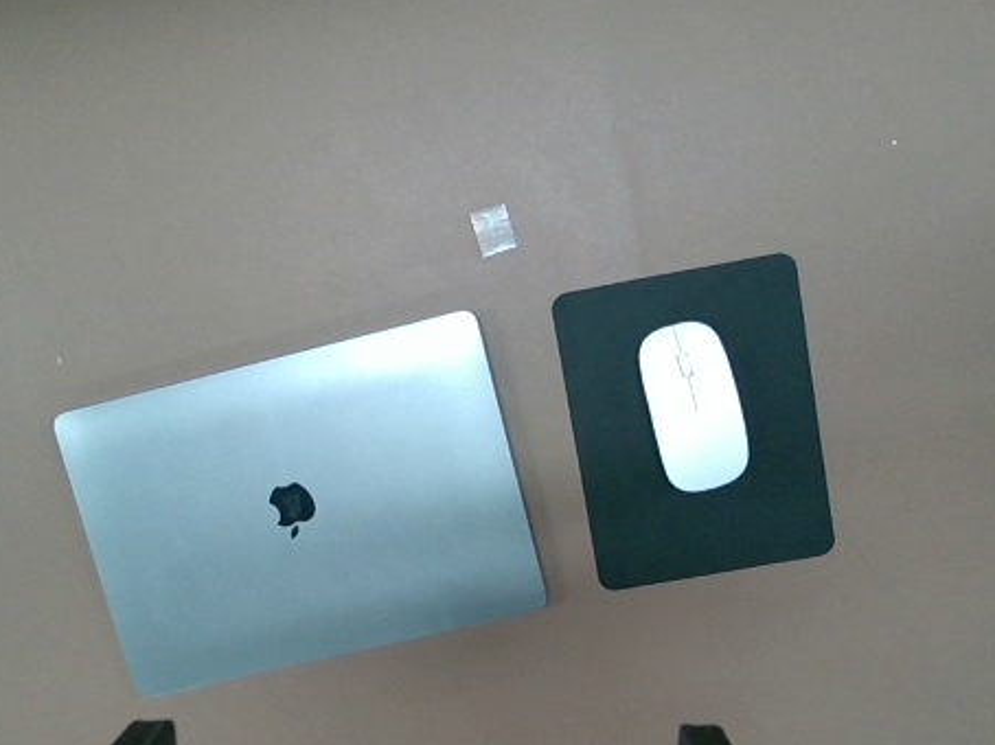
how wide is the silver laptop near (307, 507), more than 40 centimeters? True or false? false
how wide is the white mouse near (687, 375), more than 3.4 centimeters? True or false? true
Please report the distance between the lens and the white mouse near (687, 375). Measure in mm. About 556 millimeters.
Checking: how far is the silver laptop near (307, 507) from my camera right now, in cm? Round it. Depth: 58 centimeters.
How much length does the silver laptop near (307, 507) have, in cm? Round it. It's 30 centimeters long.
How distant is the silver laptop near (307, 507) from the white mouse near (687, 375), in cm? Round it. Close to 27 centimeters.
